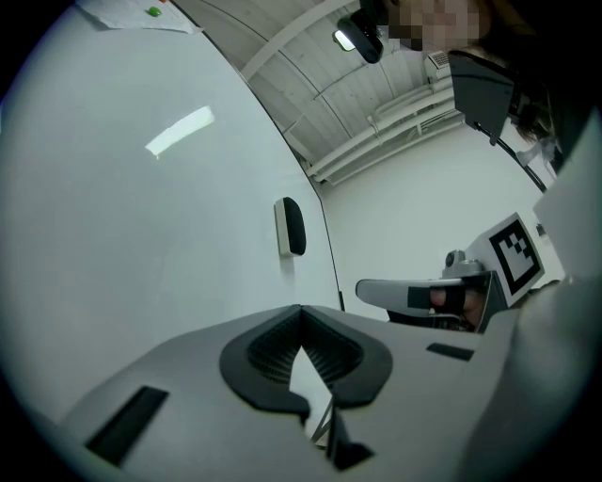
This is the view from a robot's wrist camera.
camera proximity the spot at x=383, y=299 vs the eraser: spot at x=383, y=299
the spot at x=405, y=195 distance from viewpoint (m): 1.32
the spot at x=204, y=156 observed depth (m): 0.14
